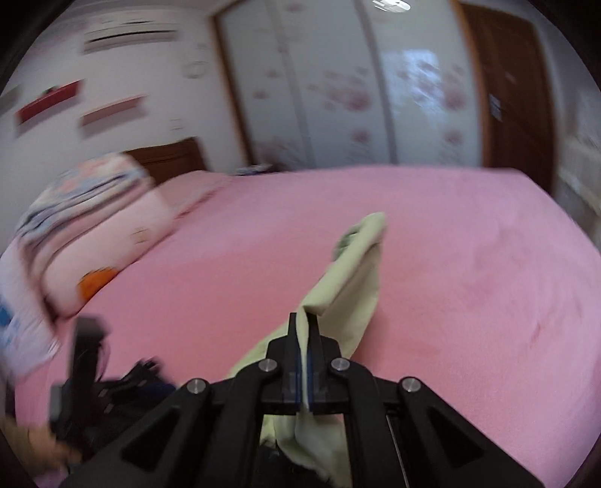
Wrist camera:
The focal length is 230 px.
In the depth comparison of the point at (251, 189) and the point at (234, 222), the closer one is the point at (234, 222).
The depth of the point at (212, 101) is 163.2 cm.
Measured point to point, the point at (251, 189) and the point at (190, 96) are 125.8 cm apart.
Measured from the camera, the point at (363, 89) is 131.9 cm away.
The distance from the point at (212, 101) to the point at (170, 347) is 213.3 cm.
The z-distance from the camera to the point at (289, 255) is 52.0 cm.
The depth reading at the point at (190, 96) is 142.5 cm.
